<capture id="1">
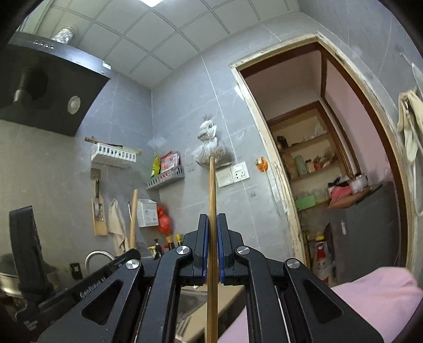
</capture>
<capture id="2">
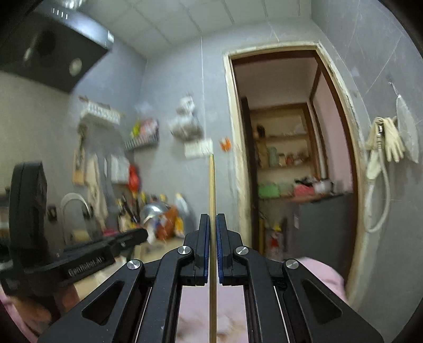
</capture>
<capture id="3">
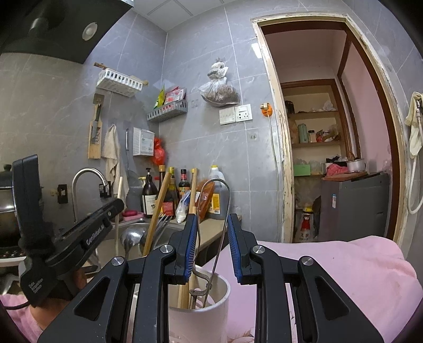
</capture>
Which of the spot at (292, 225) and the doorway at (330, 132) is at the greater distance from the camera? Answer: The doorway at (330, 132).
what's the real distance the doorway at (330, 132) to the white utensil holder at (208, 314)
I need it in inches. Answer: Roughly 85.8 in.
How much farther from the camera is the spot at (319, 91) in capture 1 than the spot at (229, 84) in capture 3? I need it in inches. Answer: 29.4 in.
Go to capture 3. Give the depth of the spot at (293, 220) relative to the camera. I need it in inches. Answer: Roughly 26.9 in.
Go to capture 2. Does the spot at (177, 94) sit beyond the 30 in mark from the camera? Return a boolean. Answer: True
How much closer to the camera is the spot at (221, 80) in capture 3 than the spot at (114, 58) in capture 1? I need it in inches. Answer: 5.9 in.
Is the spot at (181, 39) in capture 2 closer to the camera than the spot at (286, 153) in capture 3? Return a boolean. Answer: False
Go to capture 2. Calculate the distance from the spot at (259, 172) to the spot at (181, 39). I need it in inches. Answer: Roughly 71.4 in.
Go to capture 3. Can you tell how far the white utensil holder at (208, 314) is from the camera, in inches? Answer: Roughly 3.0 in.
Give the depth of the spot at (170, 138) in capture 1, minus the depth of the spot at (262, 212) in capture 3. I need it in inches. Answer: 14.6 in.
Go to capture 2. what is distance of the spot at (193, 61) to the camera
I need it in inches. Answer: Roughly 39.9 in.
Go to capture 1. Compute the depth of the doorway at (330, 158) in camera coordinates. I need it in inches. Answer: Roughly 62.8 in.
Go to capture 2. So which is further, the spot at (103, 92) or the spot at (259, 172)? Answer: The spot at (259, 172).
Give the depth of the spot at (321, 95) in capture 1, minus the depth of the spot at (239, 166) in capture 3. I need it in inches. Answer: 27.6 in.
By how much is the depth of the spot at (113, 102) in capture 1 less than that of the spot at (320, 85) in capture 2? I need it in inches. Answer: 10.0 in.
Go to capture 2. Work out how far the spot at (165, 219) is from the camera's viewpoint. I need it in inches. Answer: Roughly 32.3 in.
